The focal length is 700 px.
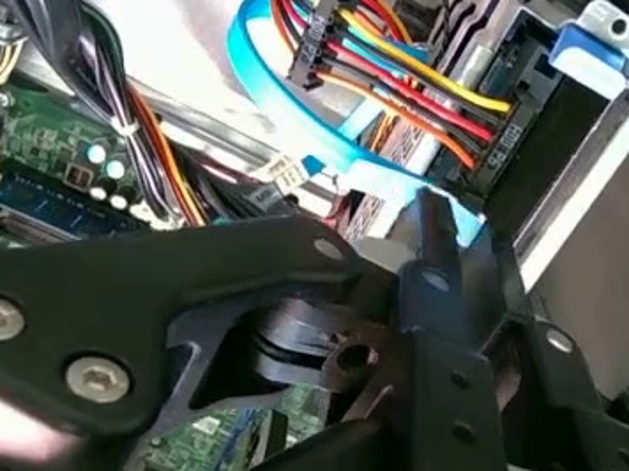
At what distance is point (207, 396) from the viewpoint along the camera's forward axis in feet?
0.355

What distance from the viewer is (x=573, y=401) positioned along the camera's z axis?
101mm

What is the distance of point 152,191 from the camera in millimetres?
276

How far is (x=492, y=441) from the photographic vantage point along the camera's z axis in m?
0.081

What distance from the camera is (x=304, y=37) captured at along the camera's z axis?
166 millimetres

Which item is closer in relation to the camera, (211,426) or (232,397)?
(232,397)

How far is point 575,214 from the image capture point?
168 mm

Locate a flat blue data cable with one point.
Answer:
(356, 157)

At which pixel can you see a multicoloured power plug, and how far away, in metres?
(407, 74), 0.161 metres

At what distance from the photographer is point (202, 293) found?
0.298 feet

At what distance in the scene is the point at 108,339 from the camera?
7.7cm

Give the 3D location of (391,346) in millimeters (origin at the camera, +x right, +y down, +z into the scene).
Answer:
(11, 17, 102)

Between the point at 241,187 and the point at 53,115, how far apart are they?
9.4cm

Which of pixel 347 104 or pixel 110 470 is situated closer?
pixel 110 470

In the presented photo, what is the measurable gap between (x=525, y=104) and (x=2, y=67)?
218 mm

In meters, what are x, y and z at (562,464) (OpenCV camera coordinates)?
(0.034, 0.031, 0.090)

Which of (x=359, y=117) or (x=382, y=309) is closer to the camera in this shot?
(x=382, y=309)

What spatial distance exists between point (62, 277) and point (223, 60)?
0.250 m

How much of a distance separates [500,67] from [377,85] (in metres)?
0.030
